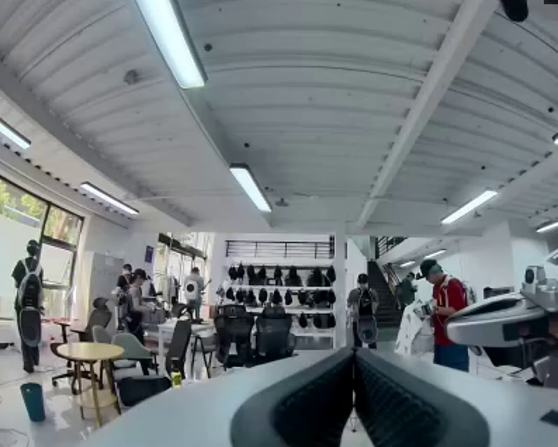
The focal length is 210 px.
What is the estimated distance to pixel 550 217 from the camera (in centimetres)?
222.9

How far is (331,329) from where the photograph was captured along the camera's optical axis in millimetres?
3476

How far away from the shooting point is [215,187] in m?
3.585

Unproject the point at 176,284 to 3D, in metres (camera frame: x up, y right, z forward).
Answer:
(-1.800, -3.265, 6.624)

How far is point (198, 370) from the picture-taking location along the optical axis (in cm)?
310.4

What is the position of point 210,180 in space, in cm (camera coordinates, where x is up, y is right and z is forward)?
(65.1, -106.1, 338.3)

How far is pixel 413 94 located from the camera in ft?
4.692

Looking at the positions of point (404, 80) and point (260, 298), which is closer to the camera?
point (404, 80)

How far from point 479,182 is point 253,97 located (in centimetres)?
323.9

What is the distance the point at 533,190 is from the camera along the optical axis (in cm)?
188.0

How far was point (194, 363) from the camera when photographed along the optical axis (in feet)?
10.700

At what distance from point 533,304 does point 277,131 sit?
2.394 metres

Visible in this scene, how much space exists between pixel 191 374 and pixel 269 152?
3324 millimetres

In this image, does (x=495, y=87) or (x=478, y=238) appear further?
(x=478, y=238)

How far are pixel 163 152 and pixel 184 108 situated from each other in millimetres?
1258

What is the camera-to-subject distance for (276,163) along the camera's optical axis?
2.818 meters

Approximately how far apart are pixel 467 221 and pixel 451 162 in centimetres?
250.6

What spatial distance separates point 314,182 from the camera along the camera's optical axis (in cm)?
314.8

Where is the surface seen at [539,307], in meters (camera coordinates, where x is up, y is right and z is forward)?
(-0.077, 0.237, 0.090)

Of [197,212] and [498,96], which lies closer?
[498,96]

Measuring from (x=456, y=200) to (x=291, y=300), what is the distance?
3.520 m
